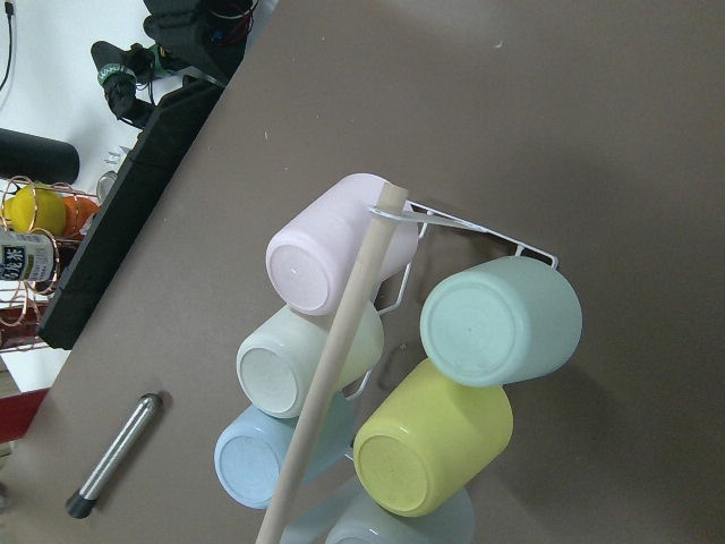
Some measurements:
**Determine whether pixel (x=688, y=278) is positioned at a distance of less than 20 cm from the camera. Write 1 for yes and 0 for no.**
0

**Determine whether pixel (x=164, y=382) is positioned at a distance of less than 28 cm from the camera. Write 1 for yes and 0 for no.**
0

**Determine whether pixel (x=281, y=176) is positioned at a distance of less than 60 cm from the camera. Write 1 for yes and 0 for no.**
1

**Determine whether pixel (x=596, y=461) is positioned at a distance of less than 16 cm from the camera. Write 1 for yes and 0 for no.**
0

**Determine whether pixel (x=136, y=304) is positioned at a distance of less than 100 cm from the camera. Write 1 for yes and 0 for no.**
1

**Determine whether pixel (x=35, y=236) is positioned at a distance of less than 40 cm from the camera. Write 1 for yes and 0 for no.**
0

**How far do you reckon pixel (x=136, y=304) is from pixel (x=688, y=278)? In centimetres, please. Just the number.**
54.9

